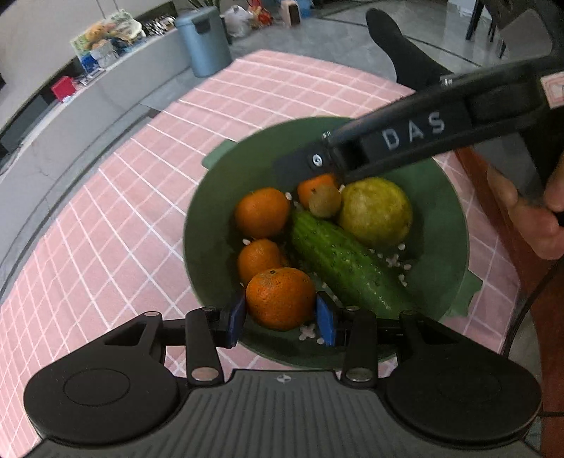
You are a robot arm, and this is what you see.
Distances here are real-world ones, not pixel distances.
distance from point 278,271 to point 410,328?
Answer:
3.1in.
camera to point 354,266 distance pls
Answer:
5.8in.
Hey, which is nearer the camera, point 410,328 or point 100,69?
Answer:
Point 410,328.
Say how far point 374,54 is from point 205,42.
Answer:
36.9in.
